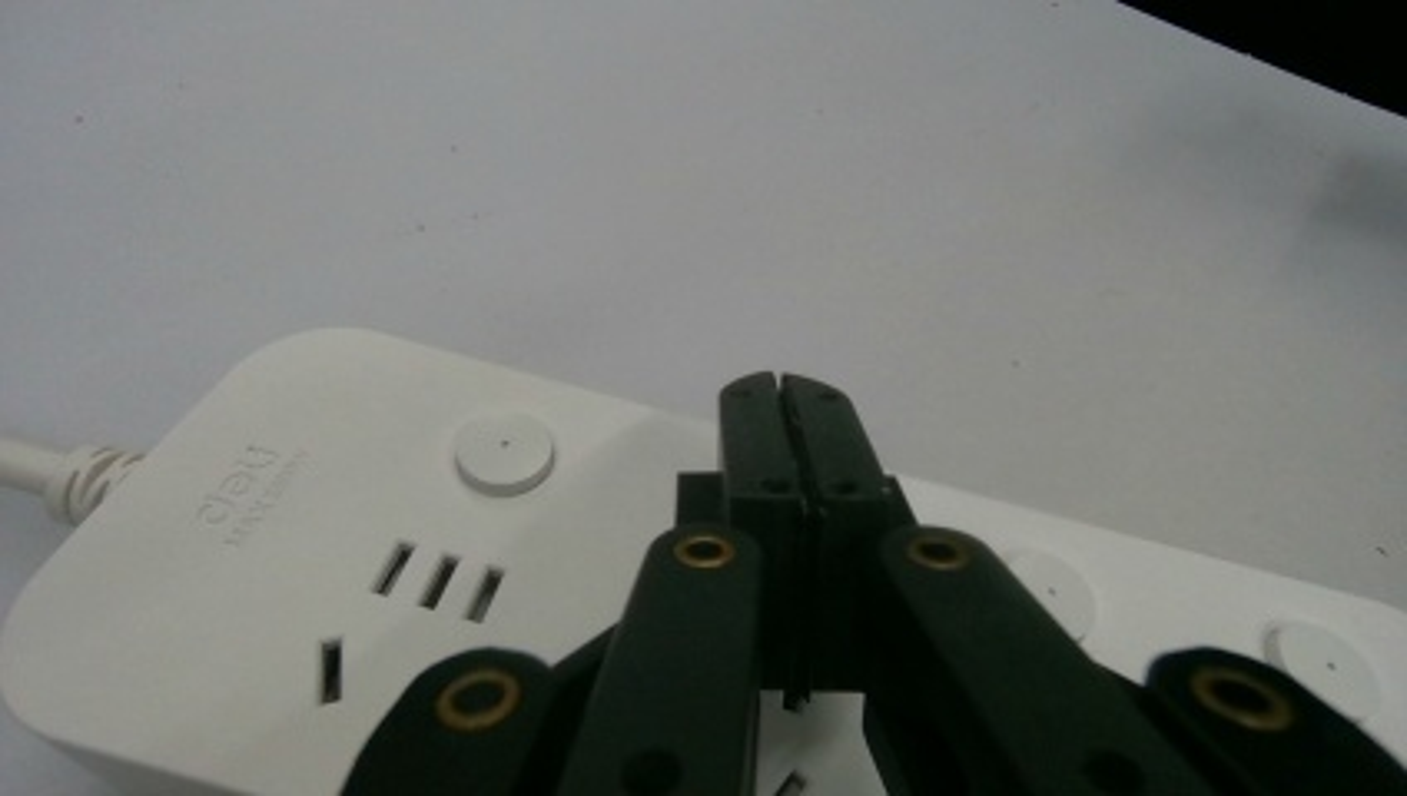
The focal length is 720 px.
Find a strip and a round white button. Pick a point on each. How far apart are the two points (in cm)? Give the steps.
Strip: at (267, 512), depth ~ 9.6 cm
Round white button: at (506, 452), depth ~ 10.7 cm
Gap across the image ~ 3.0 cm
Depth gap = 10.7 - 9.6 = 1.1 cm
Straight-line distance = sqrt(gap across the image**2 + depth gap**2) = sqrt(3.0**2 + 1.1**2) = 3.2 cm
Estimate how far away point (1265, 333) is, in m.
0.214
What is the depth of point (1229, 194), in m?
0.269
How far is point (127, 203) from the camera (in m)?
0.173
